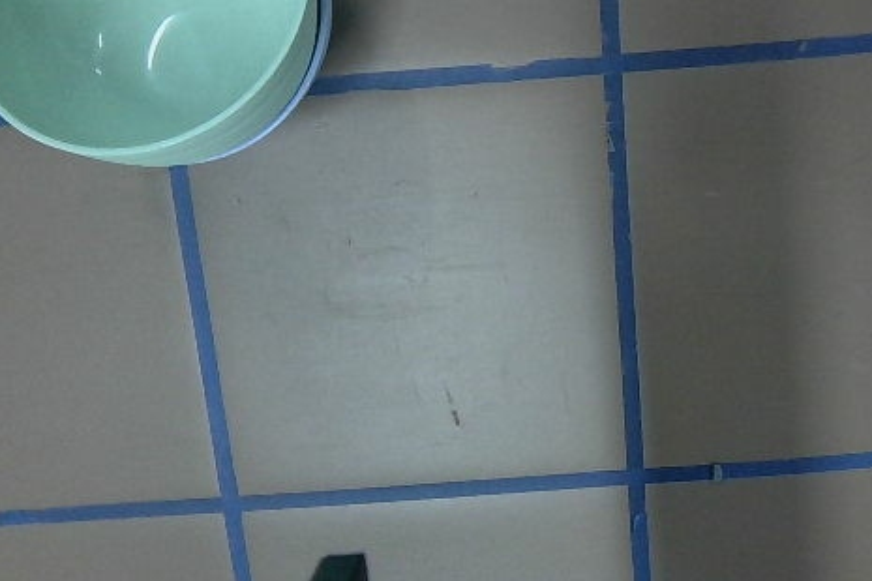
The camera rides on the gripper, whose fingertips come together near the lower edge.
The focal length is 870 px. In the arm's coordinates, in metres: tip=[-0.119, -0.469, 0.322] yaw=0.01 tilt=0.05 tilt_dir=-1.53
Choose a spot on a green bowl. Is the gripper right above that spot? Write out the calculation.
Green bowl: at (139, 10)
Going straight down, the gripper lands at: (585, 265)
Error right in the picture ≈ -0.226 m
Error up in the picture ≈ 0.140 m
Picture right, in the arm's axes = (cos(yaw), sin(yaw)) = (cos(0.01), sin(0.01)) = (1.000, 0.010)
Picture up, in the arm's axes = (-sin(yaw), cos(yaw)) = (-0.010, 1.000)
Move = error right × picture right + error up × picture up = -0.226 × (1.000, 0.010) + 0.140 × (-0.010, 1.000) = (-0.227, 0.138) m
Target = tip + move = (-0.119, -0.469) + (-0.227, 0.138) = (-0.346, -0.331) m
Distance to move = √((-0.227)² + 0.138²) = 0.266 m
Lined up (within 0.02 m)? 0.266 ≥ 0.02, so no
